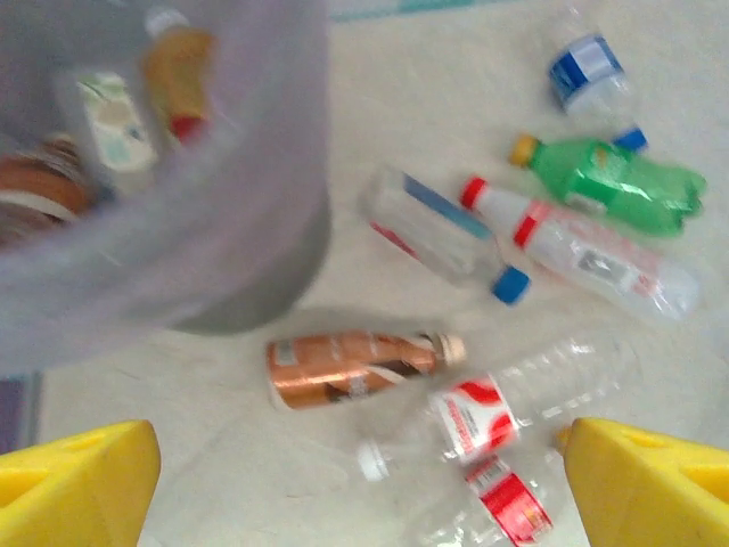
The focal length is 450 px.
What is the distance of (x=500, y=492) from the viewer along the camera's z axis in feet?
1.043

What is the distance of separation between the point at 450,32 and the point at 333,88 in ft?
0.483

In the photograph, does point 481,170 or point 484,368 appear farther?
point 481,170

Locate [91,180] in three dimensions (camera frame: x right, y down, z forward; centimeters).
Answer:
(-17.7, -6.3, 29.5)

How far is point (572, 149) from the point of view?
391 mm

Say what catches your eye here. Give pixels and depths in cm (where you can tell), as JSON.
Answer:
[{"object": "amber-brown bottle", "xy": [353, 366], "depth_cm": 35.0}, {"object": "green bottle", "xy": [615, 182], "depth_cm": 37.5}, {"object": "blue-capped clear bottle", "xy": [439, 233]}]

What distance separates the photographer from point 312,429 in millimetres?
393

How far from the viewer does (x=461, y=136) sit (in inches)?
18.08

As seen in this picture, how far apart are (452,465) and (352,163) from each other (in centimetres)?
30.1

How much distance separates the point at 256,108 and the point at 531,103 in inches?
15.58

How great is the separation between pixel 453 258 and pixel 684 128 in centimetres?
28.0

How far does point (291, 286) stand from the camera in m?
0.394

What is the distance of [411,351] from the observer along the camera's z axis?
0.366 meters

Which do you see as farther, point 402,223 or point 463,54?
point 463,54

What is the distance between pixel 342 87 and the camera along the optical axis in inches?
19.17

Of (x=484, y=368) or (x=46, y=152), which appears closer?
(x=46, y=152)

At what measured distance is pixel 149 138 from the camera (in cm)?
29.8

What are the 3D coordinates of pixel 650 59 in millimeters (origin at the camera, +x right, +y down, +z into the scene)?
(309, -227, 467)
